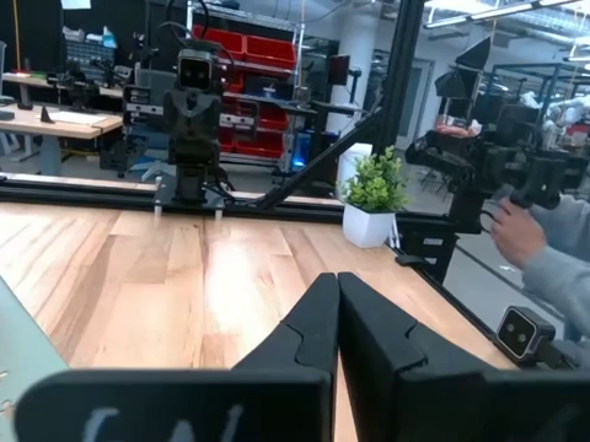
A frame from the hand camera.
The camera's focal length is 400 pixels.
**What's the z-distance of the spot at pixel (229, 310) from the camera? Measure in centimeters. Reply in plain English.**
I'd estimate 46 centimeters.

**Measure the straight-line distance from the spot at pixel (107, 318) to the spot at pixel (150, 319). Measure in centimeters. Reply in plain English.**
Approximately 4 centimeters.

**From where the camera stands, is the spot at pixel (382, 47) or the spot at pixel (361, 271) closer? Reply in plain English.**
The spot at pixel (361, 271).

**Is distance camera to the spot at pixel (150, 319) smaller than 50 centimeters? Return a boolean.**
true

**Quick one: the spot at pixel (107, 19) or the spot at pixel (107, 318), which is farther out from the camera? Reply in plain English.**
The spot at pixel (107, 19) is farther.

